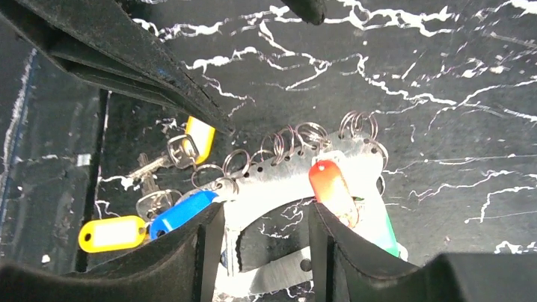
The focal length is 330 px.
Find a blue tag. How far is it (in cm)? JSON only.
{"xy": [176, 216], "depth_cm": 20.5}
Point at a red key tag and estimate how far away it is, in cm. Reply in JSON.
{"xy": [328, 182], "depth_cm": 21.3}
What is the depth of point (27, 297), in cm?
3.7
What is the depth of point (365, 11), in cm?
26.7
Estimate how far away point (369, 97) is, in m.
0.244
